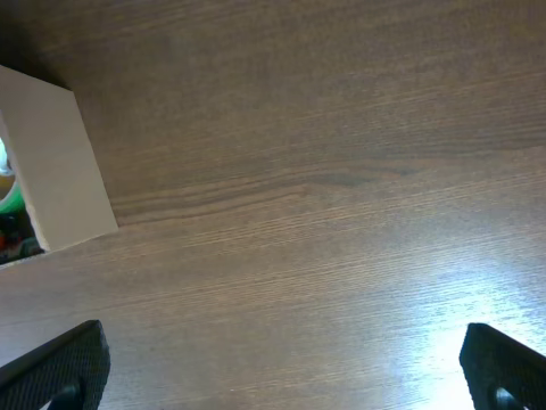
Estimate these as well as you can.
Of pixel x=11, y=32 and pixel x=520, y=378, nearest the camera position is pixel x=520, y=378.
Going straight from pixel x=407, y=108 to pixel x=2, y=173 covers 37.6 cm.
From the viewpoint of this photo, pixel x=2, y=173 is 34.8 cm away.
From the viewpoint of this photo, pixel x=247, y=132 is 34.2 cm away.
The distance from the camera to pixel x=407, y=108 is 32.9 cm.
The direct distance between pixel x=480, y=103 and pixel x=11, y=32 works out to 43.7 cm.
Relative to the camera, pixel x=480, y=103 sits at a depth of 32.4 cm.
